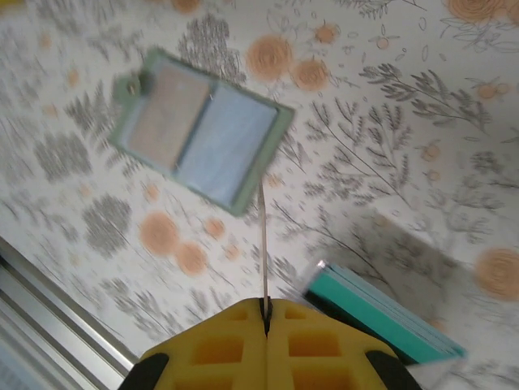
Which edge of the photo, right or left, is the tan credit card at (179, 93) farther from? right
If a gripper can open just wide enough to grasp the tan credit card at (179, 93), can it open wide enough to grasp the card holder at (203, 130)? no
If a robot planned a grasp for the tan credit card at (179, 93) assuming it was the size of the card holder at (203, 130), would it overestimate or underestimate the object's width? overestimate
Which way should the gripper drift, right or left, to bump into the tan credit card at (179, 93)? left
